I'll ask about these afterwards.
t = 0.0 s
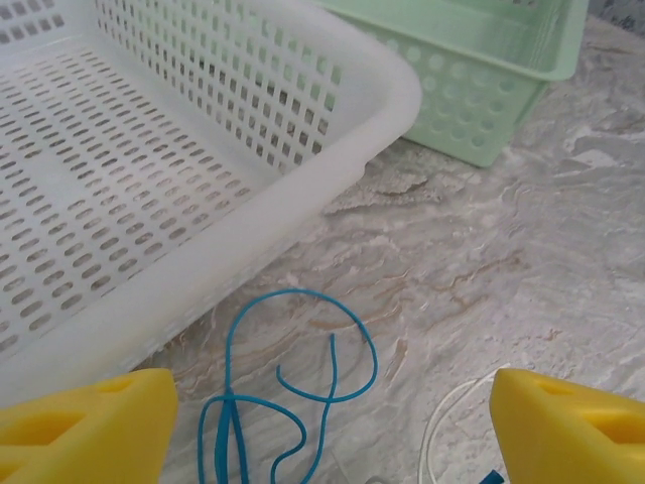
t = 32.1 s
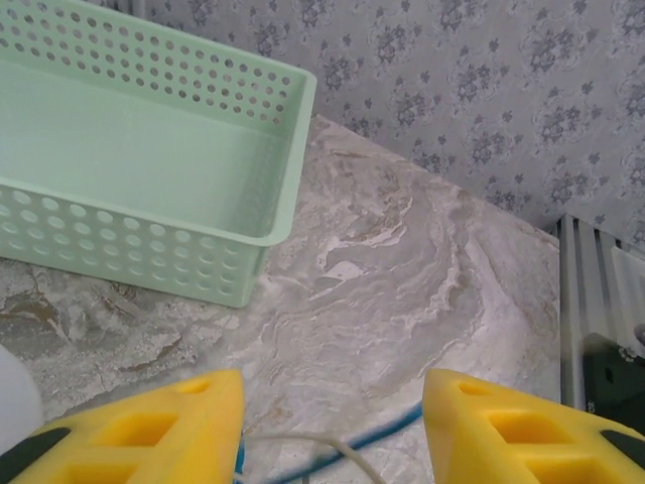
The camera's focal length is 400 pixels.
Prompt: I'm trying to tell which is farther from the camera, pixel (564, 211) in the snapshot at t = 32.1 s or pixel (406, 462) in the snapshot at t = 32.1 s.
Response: I'd go with pixel (564, 211) in the snapshot at t = 32.1 s.

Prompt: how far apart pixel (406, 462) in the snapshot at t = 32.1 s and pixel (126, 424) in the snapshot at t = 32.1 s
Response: Somewhere around 220 mm.

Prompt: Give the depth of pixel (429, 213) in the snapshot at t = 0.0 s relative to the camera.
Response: The depth is 260 mm.

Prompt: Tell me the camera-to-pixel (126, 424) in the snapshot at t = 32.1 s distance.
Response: Looks like 70 mm.

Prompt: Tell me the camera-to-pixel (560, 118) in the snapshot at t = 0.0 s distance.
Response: Around 331 mm.

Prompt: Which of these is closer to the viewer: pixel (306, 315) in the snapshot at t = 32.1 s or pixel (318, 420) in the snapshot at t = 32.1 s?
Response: Pixel (318, 420) in the snapshot at t = 32.1 s is nearer the lens.

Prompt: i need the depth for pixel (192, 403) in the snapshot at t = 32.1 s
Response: Looks like 72 mm.

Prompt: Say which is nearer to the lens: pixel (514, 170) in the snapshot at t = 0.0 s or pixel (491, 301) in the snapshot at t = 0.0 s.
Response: I'd say pixel (491, 301) in the snapshot at t = 0.0 s.

